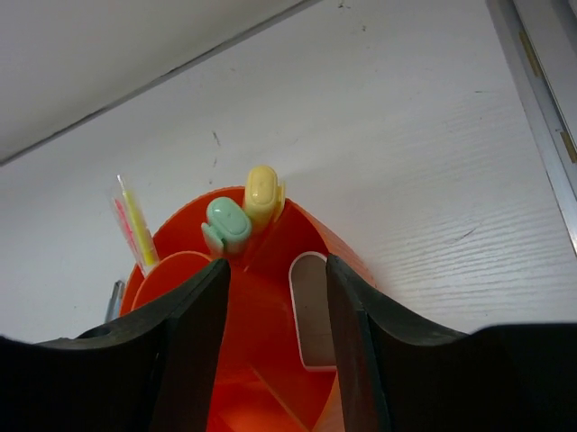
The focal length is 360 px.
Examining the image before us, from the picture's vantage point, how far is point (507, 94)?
23.9 centimetres

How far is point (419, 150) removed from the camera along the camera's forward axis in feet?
0.844

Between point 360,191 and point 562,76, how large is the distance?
0.497ft

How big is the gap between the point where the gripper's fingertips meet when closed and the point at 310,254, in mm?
47

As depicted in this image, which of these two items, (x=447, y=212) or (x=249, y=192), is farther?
(x=447, y=212)

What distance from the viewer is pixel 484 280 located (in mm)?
211

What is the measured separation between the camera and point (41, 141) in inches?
23.81

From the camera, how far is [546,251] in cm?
20.1

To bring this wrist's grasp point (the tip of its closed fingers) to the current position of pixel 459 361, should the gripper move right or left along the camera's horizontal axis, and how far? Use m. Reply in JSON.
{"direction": "right", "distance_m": 0.024}

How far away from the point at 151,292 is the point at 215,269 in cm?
7.2

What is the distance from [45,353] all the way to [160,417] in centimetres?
4.0

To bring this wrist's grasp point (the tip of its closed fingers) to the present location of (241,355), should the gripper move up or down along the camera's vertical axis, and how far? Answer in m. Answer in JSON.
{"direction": "down", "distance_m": 0.042}

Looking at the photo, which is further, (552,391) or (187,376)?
(187,376)

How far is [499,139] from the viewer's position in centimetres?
23.2

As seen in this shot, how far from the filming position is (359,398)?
80 millimetres

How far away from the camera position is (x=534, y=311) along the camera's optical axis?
19.4 centimetres

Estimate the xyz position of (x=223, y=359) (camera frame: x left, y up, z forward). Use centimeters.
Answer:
(2.9, -6.0, 15.2)

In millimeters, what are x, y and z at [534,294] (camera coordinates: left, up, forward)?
(-136, -43, 197)

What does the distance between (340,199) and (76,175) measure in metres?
0.400

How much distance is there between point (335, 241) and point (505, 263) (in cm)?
10.6

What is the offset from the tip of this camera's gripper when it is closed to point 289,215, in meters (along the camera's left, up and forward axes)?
(-0.005, 0.021, 0.029)

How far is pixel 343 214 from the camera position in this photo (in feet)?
0.887

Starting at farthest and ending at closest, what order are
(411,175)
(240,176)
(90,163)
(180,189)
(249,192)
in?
(90,163)
(180,189)
(240,176)
(411,175)
(249,192)

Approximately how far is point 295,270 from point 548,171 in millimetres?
163

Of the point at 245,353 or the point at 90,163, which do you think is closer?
the point at 245,353

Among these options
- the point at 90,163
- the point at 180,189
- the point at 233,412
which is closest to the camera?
the point at 233,412

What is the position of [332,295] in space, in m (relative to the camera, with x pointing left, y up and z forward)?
(-0.016, -0.029, 0.132)
